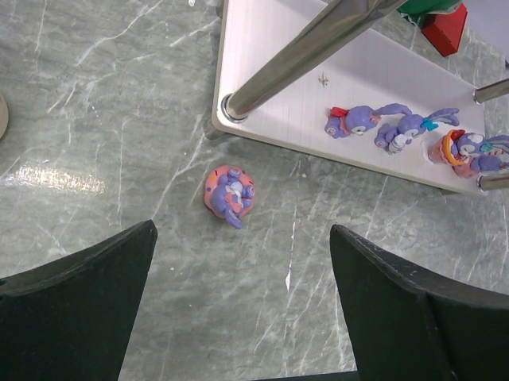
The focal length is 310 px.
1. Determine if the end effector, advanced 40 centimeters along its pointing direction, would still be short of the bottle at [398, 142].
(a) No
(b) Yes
(a)
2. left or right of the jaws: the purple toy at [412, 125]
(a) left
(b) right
(b)
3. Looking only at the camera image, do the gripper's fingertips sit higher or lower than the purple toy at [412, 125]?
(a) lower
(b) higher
(a)
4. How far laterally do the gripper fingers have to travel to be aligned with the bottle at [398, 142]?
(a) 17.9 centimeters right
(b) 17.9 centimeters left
(a)
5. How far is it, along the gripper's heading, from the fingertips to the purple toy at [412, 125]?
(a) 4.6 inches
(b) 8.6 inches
(b)
